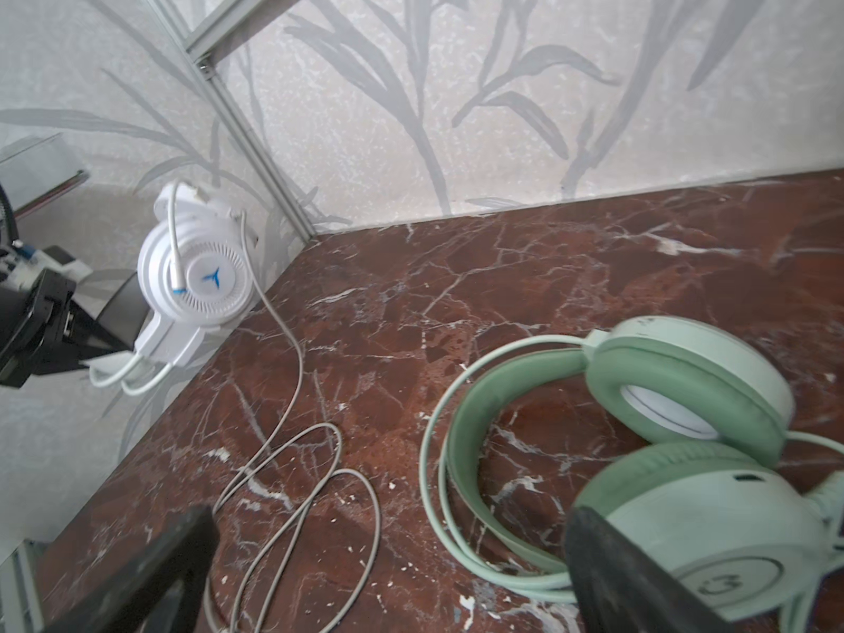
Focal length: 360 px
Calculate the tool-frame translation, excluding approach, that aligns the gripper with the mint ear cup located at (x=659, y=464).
The in-plane displacement from the gripper axis to the mint ear cup located at (x=659, y=464) amounts to 13.5 centimeters right and 4.9 centimeters down.
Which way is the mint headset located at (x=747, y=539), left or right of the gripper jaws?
Right, no doubt.
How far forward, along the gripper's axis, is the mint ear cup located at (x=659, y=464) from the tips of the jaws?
6.1 centimeters forward.
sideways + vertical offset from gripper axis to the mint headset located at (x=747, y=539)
The in-plane displacement from the gripper axis to the mint headset located at (x=747, y=539) amounts to 15.2 centimeters right and 5.5 centimeters down.
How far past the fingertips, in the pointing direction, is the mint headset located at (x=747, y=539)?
3.0 centimeters along the approach axis.
